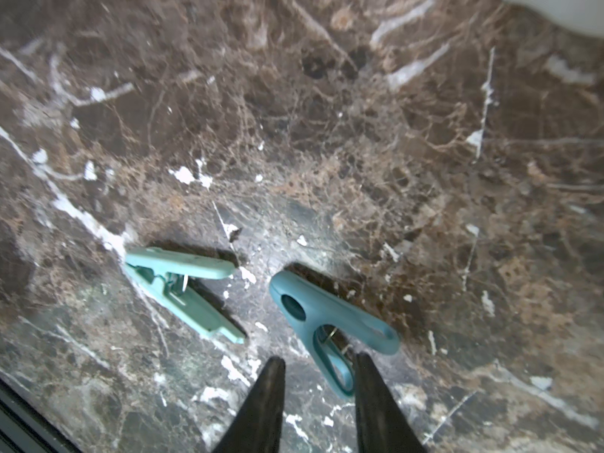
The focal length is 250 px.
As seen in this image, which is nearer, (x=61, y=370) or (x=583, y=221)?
(x=583, y=221)

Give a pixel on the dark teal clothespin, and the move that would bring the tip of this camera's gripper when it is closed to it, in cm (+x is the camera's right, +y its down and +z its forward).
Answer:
(329, 314), offset (0.4, -1.7, 0.7)

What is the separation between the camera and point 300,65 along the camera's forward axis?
105 mm

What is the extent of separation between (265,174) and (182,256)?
0.06 metres

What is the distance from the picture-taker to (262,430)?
0.212ft

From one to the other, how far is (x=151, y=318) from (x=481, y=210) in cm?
17.6

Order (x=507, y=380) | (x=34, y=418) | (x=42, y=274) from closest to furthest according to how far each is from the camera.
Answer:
1. (x=507, y=380)
2. (x=42, y=274)
3. (x=34, y=418)

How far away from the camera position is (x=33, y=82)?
15.3 cm

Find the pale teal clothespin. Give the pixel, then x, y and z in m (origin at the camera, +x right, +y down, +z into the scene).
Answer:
(180,290), at (-0.061, 0.030, 0.132)

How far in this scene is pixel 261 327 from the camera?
132 mm

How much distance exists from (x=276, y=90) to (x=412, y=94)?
56mm

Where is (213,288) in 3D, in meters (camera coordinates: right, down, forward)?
(-0.046, 0.031, 0.137)

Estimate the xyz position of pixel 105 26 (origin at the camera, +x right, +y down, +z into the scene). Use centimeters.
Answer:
(-9.7, -9.3, 13.2)

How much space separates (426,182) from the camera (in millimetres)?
97

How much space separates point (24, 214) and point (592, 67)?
11.47 inches

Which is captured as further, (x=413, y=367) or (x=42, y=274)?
(x=42, y=274)

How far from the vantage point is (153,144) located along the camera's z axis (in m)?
0.13

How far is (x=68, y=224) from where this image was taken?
0.535 feet

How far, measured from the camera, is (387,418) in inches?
2.51
